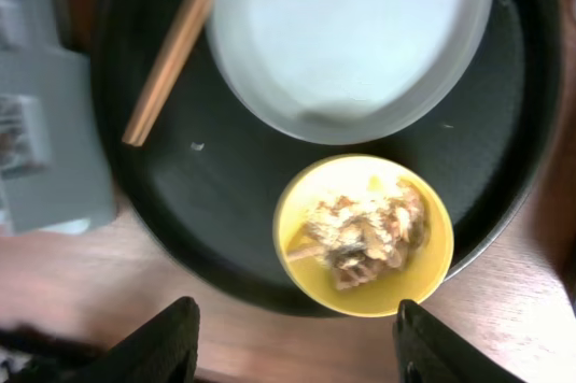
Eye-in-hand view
Operator: If you covered the half of the photo that doesn't show the part of the round black tray near (168, 211), which half would stay visible, right or left?
A: right B: left
Robot: B: left
Operator: If I add a logo on one half, which half makes it overlap the part of the yellow bowl near (425, 269), left or right?
A: left B: right
Robot: B: right
